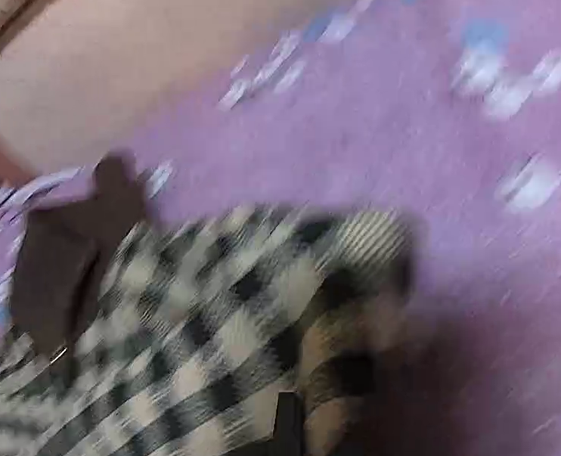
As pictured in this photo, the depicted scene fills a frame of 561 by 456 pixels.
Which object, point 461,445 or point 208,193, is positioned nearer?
point 461,445

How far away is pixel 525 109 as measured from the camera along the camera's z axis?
0.652 ft

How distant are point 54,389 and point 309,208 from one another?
0.211 meters

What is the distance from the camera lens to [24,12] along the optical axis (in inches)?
14.84

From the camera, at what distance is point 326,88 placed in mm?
299

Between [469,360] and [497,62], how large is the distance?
16.1 centimetres

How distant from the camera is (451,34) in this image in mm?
255

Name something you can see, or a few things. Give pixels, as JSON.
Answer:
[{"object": "garment", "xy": [165, 338]}]

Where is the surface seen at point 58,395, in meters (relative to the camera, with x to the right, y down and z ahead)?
(-0.152, 0.108, 0.273)

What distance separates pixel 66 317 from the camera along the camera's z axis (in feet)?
0.997

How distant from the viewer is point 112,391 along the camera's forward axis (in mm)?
233

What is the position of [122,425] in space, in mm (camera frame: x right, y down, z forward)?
(-82, 98, 213)

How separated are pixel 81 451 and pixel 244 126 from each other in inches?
9.50

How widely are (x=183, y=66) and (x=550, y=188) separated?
0.344 metres

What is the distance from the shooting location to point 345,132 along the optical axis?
0.865 feet

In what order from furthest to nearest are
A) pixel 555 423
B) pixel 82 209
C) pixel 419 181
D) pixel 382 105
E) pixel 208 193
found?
pixel 82 209 > pixel 208 193 > pixel 382 105 > pixel 419 181 > pixel 555 423

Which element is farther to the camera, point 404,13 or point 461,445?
point 404,13

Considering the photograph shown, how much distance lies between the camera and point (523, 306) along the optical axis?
158 millimetres
